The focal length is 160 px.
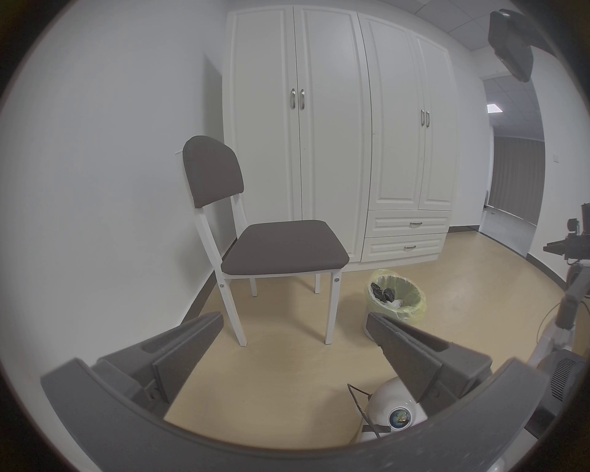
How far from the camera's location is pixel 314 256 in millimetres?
448

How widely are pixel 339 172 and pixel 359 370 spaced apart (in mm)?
927

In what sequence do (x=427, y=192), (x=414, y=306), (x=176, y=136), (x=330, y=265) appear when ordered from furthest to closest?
1. (x=427, y=192)
2. (x=176, y=136)
3. (x=414, y=306)
4. (x=330, y=265)

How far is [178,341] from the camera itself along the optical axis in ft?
0.172

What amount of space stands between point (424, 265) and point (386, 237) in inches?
19.34

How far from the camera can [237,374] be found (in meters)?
0.473

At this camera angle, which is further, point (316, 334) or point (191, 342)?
point (316, 334)

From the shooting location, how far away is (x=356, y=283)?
3.167 feet

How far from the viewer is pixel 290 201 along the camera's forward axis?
86.8 centimetres

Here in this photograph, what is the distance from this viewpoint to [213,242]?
0.422 m

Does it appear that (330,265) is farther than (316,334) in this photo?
No

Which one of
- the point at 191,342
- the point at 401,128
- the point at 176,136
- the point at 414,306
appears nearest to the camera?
the point at 191,342

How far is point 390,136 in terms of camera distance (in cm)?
73.3

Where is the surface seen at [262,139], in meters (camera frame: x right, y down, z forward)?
(-0.162, -0.496, 0.731)

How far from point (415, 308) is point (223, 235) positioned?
4.086ft

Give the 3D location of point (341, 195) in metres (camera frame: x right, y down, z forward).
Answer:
(0.267, -0.230, 0.866)

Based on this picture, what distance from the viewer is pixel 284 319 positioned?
745mm

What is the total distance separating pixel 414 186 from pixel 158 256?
142.7 cm

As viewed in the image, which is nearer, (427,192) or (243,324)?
(243,324)

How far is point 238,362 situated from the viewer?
522mm

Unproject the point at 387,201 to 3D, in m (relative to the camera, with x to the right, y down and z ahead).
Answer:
(0.568, -0.217, 0.884)

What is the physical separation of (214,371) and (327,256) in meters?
0.634

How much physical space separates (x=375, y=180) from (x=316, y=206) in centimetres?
38.0
